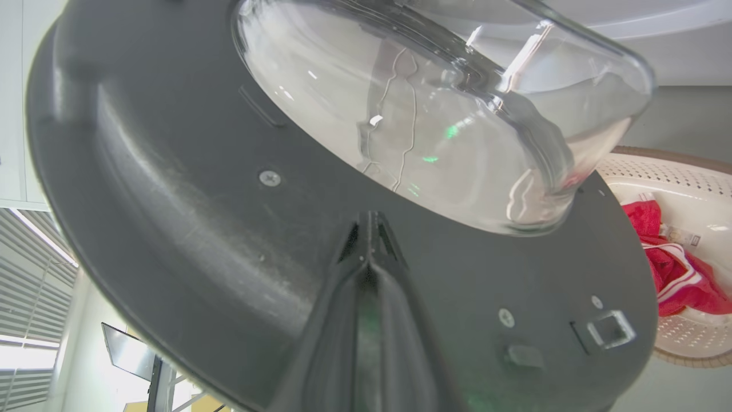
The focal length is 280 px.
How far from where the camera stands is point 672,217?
41.4cm

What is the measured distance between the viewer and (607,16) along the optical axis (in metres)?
0.30

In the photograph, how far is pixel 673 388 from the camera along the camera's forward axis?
0.40 m

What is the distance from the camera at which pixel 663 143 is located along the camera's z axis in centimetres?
43.4

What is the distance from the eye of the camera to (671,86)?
42.4 centimetres

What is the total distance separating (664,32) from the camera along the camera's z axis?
0.902 feet
